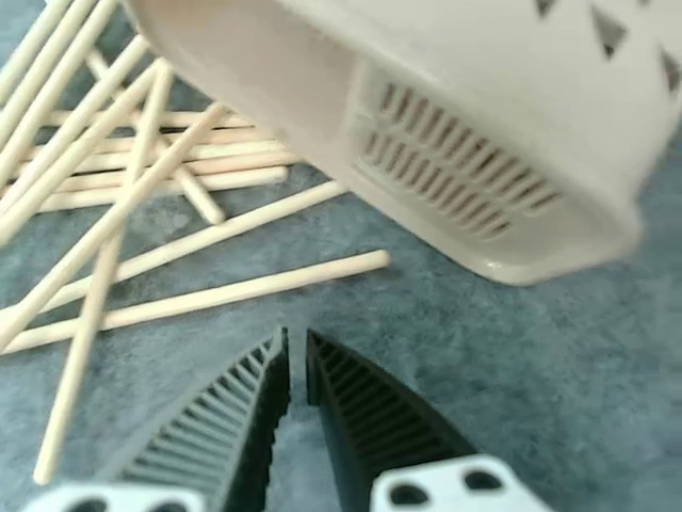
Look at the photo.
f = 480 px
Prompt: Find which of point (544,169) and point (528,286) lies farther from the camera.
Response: point (528,286)

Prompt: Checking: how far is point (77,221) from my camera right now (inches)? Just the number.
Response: 6.5

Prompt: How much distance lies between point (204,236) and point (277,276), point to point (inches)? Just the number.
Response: 1.1

